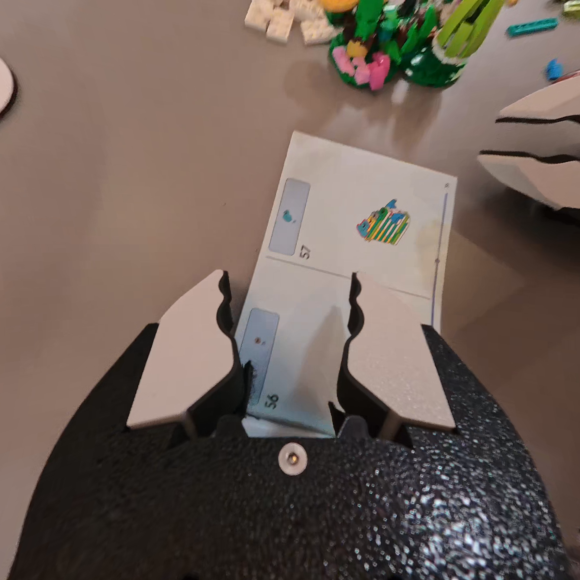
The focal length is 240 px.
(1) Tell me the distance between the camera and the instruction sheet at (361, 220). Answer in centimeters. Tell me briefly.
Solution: Maybe 16.9 centimeters.
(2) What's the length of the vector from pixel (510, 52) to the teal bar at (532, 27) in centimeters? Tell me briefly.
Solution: The distance is about 3.0 centimeters.
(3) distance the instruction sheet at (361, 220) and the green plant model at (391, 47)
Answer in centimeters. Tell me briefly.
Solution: 12.8 centimeters
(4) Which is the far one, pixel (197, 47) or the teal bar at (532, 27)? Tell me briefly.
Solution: Probably the teal bar at (532, 27).
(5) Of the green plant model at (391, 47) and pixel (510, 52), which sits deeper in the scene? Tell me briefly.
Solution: I think pixel (510, 52).
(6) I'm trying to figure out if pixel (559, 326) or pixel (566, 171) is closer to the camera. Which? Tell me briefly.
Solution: pixel (566, 171)
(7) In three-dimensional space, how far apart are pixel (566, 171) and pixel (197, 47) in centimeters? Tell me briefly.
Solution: Close to 25.2 centimeters.
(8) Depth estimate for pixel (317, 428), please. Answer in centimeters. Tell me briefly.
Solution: The depth is 14.5 centimeters.
